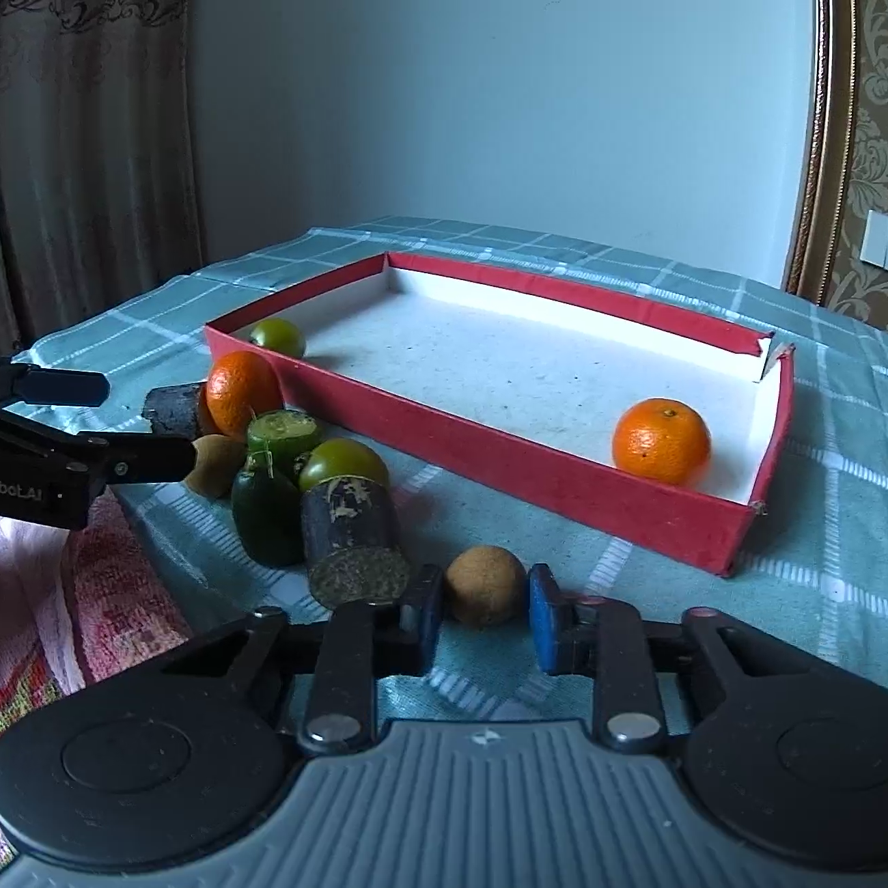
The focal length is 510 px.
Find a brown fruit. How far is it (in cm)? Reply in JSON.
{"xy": [483, 580], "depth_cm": 13.9}
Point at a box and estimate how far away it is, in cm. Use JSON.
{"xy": [503, 377], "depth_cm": 29.5}
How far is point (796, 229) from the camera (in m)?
0.63
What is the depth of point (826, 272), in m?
0.65
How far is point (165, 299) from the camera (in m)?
0.44
